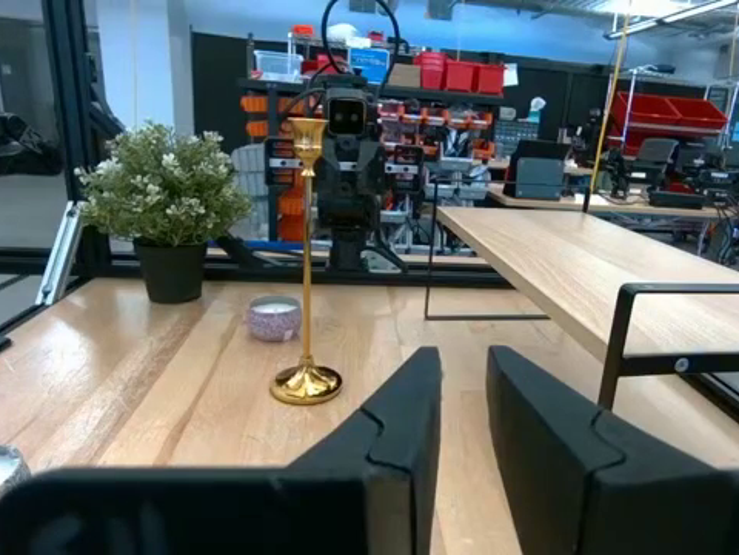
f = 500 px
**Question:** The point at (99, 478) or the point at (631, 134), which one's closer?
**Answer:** That would be the point at (99, 478).

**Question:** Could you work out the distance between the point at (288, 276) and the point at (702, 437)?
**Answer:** The distance is about 555 mm.

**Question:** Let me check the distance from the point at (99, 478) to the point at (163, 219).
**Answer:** It's about 586 mm.

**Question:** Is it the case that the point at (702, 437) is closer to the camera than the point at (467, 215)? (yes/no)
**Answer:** yes

